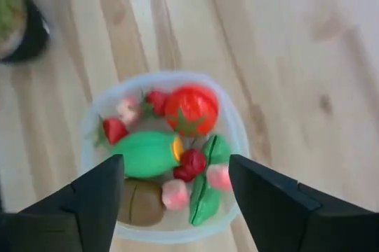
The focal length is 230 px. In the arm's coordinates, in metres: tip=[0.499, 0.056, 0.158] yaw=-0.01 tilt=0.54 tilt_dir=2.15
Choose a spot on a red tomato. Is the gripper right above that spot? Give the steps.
Red tomato: at (191, 110)
Spot straight below the gripper: (211, 153)
Offset right in the picture ~ -0.016 m
Offset up in the picture ~ 0.041 m
Picture right, in the arm's axes = (cos(yaw), sin(yaw)) = (cos(-0.01), sin(-0.01)) = (1.000, -0.010)
Picture up, in the arm's axes = (-sin(yaw), cos(yaw)) = (0.010, 1.000)
Move = offset right * picture right + offset up * picture up = -0.016 * (1.000, -0.010) + 0.041 * (0.010, 1.000) = (-0.016, 0.041) m
Goal = tip + move = (0.499, 0.056) + (-0.016, 0.041) = (0.483, 0.097) m
Length of the move = sqrt((-0.016)**2 + 0.041**2) = 0.044 m
Lined up (within 0.02 m)? 0.044 >= 0.02, so no
